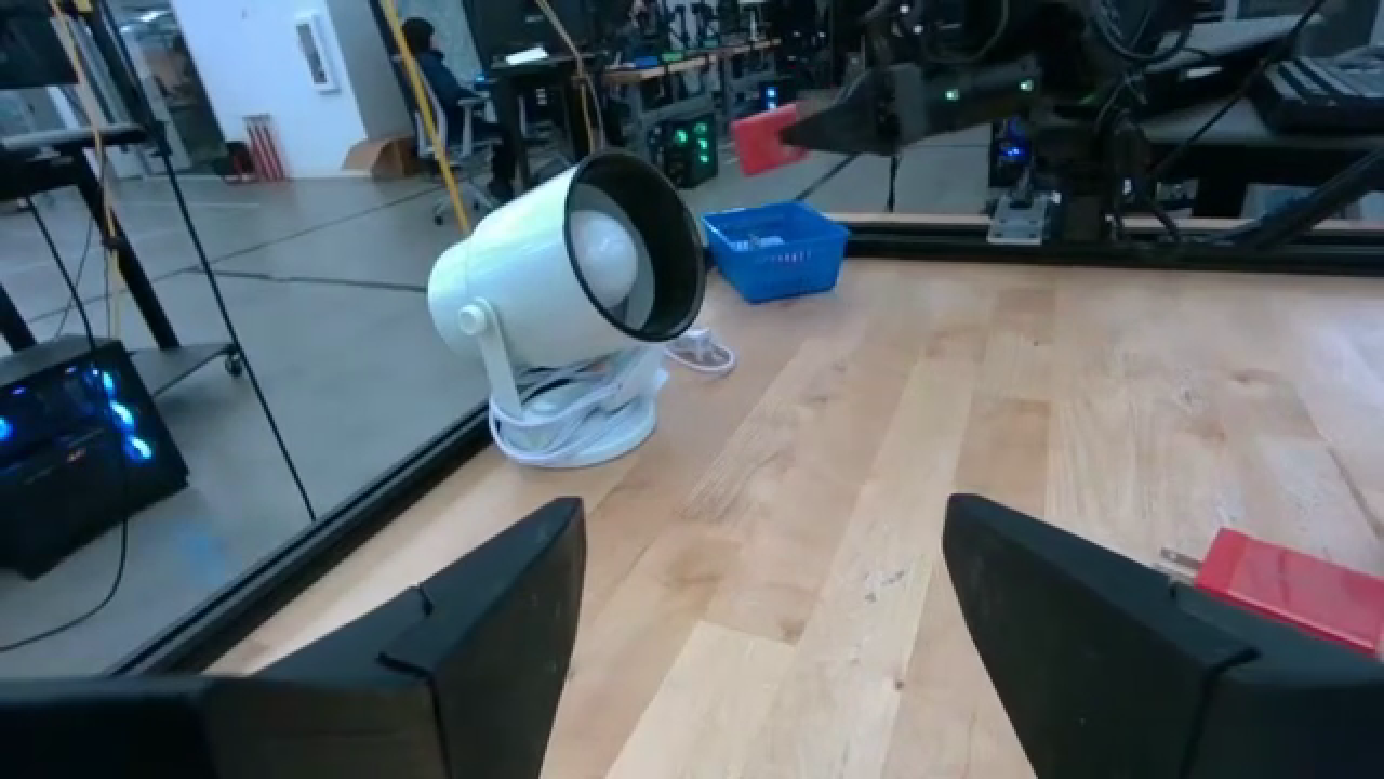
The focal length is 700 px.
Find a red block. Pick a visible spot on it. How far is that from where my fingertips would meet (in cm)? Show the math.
Where the fingertips would meet: pixel (762, 519), depth ≈ 11.0 cm
Red block: pixel (762, 150), depth ≈ 57.3 cm
Forward = object depth − fingertip depth = 57.3 − 11.0 = 46.3 cm
Right of the fingertips ≈ 4.3 cm
Down from the fingertips ≈ -22.1 cm
Straight-line distance = √(forward² + right² + down²) = √(46.3² + 4.3² + (-22.1)²) = 51.5 cm
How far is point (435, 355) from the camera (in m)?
2.736
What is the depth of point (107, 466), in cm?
194.7
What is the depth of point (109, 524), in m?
1.949
